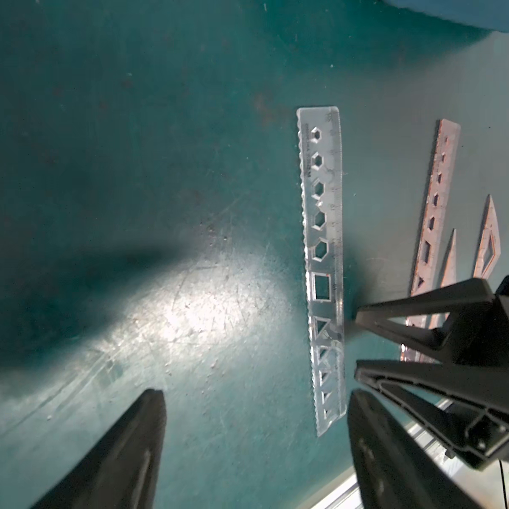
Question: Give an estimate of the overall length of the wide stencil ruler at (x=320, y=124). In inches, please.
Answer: Tip to tip, the wide stencil ruler at (x=320, y=124) measures about 8.1in.

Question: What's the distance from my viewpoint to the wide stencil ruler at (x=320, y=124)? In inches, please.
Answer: The distance between the lens and the wide stencil ruler at (x=320, y=124) is 6.2in.

